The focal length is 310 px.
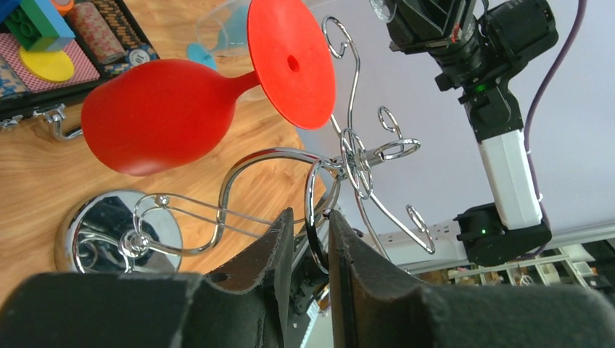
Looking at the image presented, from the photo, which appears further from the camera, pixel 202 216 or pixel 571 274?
pixel 571 274

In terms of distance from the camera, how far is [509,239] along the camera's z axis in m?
0.49

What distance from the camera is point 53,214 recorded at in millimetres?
334

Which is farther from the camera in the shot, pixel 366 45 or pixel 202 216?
pixel 366 45

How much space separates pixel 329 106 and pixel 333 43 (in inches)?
27.36

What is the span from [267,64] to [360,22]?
722 millimetres

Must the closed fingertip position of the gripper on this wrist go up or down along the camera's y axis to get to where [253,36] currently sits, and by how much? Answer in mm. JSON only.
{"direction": "up", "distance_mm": 79}

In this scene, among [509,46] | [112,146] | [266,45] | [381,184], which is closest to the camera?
[266,45]

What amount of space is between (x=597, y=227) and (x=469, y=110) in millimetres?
633

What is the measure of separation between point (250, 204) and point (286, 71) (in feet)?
1.60

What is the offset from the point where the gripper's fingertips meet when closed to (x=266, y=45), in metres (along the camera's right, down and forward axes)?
(-0.020, -0.079, -0.004)

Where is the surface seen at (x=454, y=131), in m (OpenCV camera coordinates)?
(0.358, -0.115, 0.793)

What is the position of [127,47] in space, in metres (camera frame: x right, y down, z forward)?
(-0.266, -0.185, 0.445)

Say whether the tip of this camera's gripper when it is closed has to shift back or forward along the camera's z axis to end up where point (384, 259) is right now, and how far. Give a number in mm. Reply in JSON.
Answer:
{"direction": "back", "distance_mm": 61}

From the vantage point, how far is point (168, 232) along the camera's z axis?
0.42 meters

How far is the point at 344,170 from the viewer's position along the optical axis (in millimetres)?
242

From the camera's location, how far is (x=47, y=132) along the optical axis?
0.35m

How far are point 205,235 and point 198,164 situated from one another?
123mm

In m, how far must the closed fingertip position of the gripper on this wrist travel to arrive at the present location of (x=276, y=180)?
0.59

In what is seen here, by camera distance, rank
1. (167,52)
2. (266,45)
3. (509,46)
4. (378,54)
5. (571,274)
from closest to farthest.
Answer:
1. (266,45)
2. (509,46)
3. (167,52)
4. (378,54)
5. (571,274)

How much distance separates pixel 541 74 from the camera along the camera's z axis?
0.68 m

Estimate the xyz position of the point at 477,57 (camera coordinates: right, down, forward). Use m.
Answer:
(0.197, -0.143, 0.373)

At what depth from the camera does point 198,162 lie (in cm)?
53.9

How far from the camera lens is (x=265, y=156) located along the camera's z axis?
0.842ft

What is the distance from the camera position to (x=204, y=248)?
34.5 cm

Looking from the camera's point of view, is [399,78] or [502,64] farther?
[399,78]

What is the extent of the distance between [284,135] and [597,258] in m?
5.52
